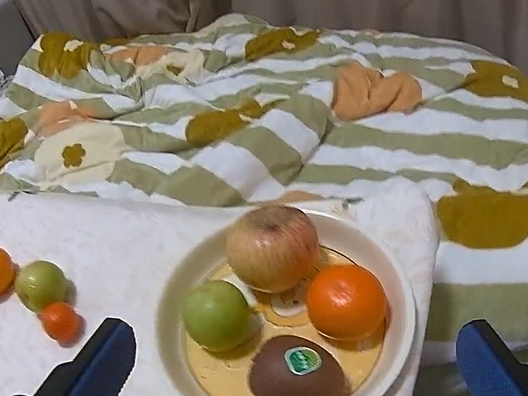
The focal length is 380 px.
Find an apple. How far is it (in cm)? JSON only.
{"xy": [217, 317], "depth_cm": 26.0}
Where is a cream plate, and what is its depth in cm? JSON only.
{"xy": [342, 236], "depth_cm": 32.9}
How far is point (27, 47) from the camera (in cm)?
136.0
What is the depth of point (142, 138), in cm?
81.7
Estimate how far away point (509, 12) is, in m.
1.031
